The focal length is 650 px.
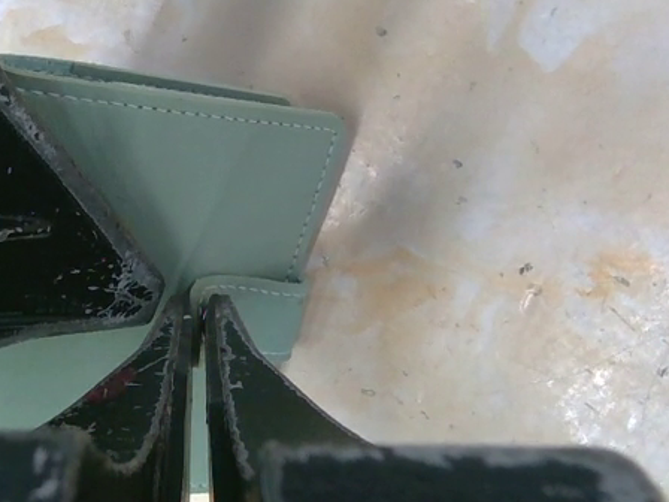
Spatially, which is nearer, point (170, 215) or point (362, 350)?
point (170, 215)

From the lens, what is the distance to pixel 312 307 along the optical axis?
0.555ft

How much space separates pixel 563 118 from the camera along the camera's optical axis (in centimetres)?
15.2

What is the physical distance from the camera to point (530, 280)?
0.16 m

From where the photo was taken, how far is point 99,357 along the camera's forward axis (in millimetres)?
139

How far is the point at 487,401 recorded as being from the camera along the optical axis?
16.4cm

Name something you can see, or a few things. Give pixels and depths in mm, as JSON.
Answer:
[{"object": "card holder", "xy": [226, 178], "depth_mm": 136}]

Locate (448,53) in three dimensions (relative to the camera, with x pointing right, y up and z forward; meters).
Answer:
(0.026, 0.046, 0.154)

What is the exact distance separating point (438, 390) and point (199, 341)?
7.1 centimetres

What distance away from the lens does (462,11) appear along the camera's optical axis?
0.500ft

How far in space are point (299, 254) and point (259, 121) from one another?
0.130 ft

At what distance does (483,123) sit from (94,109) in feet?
0.29

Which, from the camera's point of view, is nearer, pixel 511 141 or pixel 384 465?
pixel 384 465

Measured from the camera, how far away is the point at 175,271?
14.0 cm

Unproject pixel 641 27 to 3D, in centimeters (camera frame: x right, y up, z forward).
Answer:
(6.4, 4.7, 14.7)

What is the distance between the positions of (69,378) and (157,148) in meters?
0.06

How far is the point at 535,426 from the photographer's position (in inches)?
6.42

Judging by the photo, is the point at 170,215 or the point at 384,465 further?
the point at 170,215
